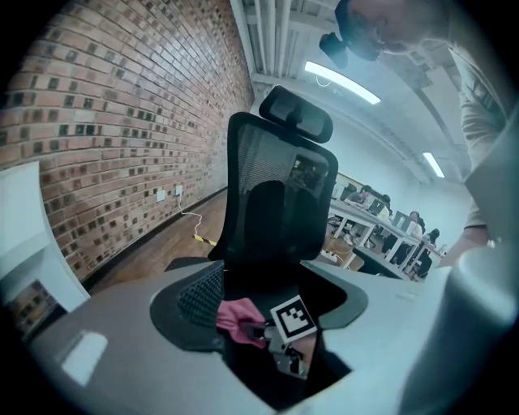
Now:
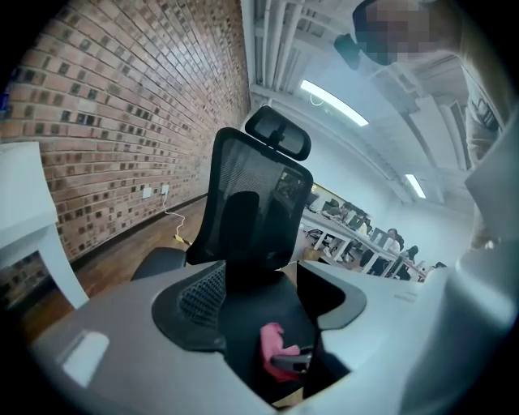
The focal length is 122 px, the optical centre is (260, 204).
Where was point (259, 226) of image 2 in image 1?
[286, 218]
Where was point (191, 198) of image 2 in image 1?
[206, 196]
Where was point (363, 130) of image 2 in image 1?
[375, 108]
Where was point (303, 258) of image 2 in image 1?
[325, 247]
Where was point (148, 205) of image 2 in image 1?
[164, 208]
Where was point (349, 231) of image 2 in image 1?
[371, 216]
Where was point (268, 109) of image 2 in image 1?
[281, 89]
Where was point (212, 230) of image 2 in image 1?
[237, 227]
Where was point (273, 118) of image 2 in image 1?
[288, 99]
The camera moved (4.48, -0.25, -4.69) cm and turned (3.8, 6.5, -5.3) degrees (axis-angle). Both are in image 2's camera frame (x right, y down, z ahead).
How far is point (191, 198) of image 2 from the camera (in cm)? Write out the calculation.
Same point in image 1: (206, 196)
Lens distortion: too large to triangulate
Depth ≈ 179.3 cm
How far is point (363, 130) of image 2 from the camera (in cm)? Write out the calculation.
Same point in image 1: (375, 108)
Lens distortion: too large to triangulate
Depth ≈ 186.7 cm
